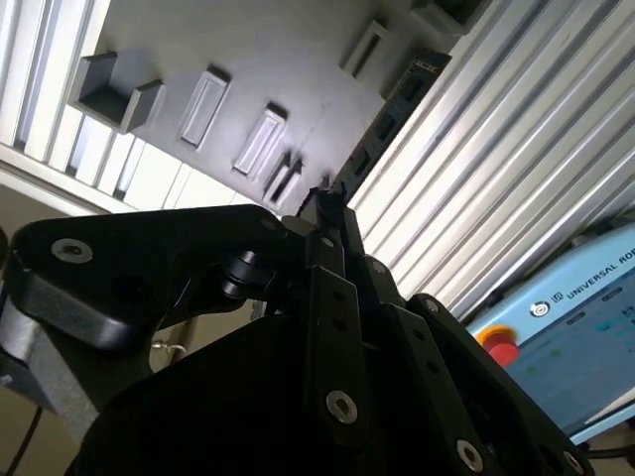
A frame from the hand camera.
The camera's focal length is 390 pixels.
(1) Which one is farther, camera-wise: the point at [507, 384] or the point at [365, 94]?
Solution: point at [365, 94]
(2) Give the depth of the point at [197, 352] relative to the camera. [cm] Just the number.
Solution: 7.2
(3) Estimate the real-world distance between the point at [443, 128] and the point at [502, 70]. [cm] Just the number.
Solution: 5.6
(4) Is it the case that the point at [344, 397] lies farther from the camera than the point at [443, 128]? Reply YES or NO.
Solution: NO.
